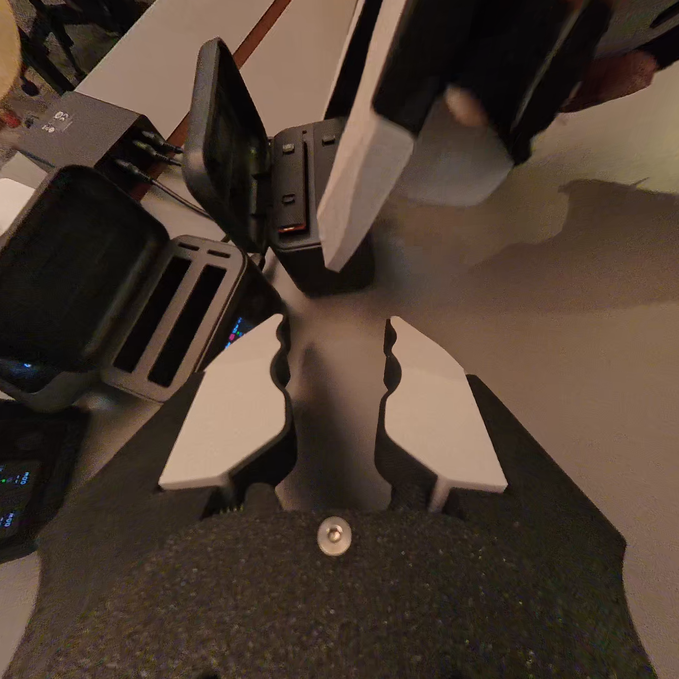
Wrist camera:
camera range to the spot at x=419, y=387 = 8.7 cm
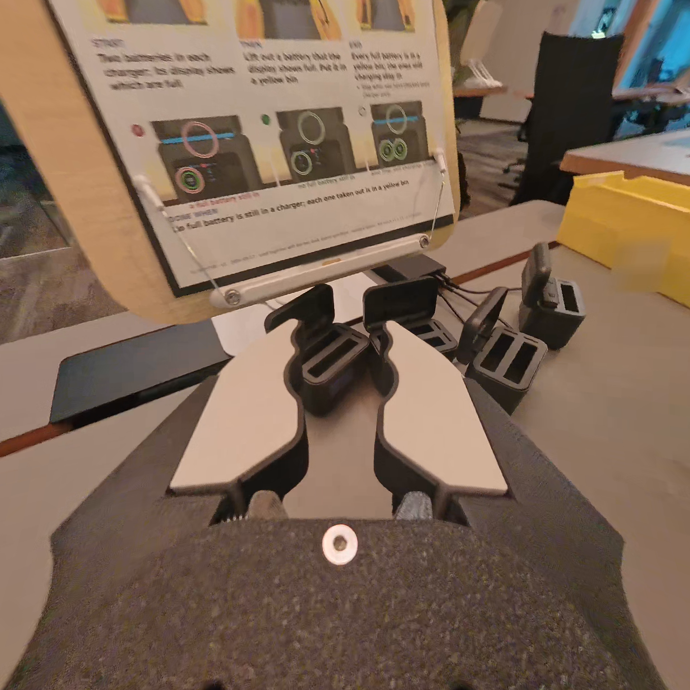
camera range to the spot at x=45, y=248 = 204.8 cm
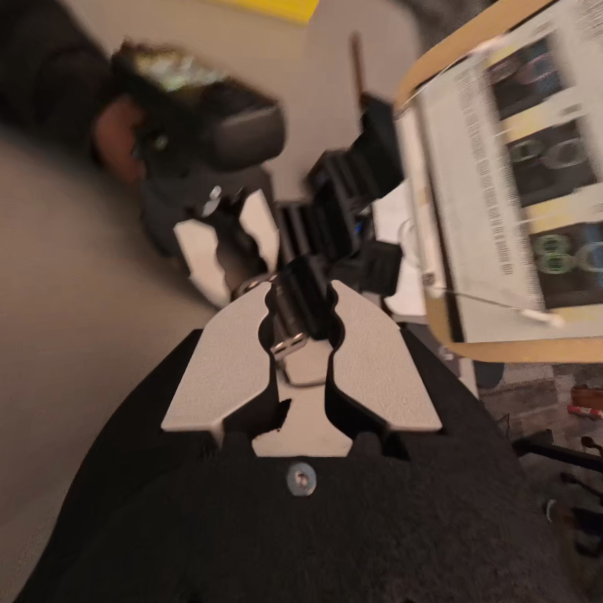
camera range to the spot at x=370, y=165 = 30.5 cm
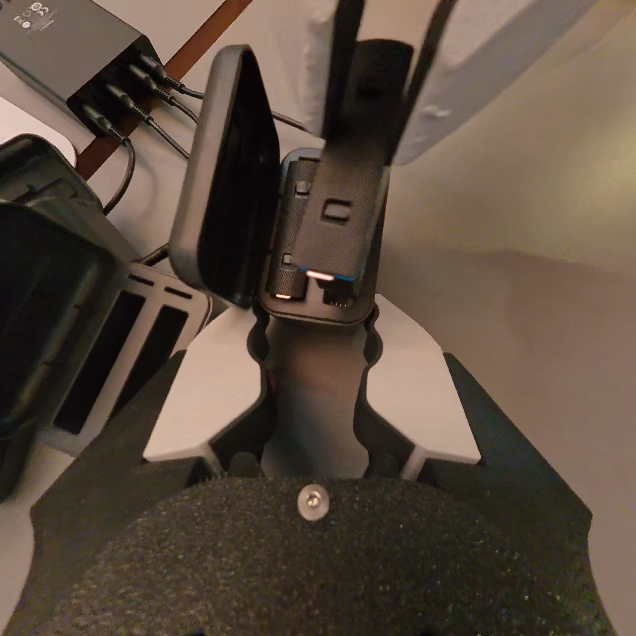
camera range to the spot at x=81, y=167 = 18.5 cm
